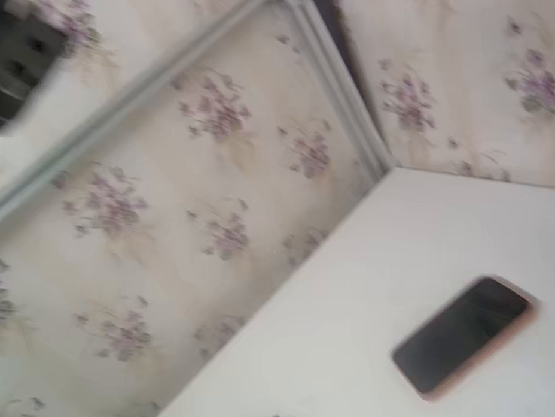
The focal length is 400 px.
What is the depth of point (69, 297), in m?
0.635
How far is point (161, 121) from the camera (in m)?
0.652
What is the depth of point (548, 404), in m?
0.361
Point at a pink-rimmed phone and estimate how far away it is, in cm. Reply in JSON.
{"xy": [462, 335], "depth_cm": 44.5}
